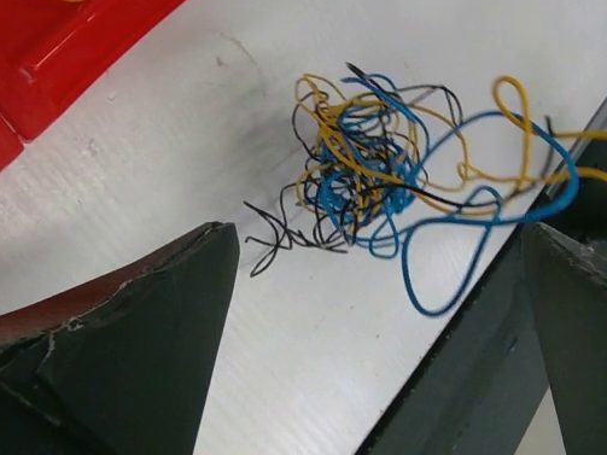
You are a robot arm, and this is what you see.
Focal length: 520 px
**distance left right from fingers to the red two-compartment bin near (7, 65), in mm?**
left 115 millimetres

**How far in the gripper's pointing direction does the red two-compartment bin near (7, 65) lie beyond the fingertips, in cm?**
4.8 centimetres

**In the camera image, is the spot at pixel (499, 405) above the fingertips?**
no

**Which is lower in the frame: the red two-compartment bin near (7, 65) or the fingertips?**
the fingertips

